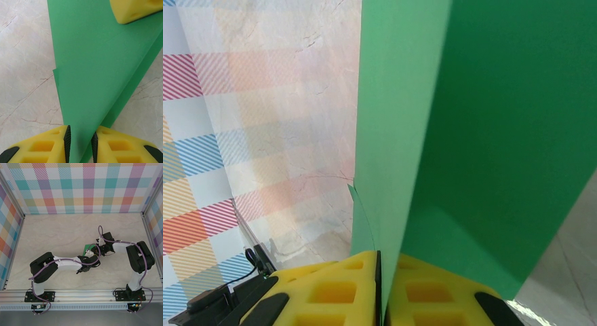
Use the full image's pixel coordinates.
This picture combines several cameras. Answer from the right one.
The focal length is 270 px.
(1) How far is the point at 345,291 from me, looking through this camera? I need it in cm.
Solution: 6.8 cm
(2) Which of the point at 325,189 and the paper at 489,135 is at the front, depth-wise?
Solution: the paper at 489,135
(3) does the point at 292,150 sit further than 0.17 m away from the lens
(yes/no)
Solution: yes
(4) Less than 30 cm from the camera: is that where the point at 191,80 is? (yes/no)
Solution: no
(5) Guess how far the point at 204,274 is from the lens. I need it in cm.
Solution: 69.3 cm
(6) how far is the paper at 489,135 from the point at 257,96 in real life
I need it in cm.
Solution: 24.4 cm
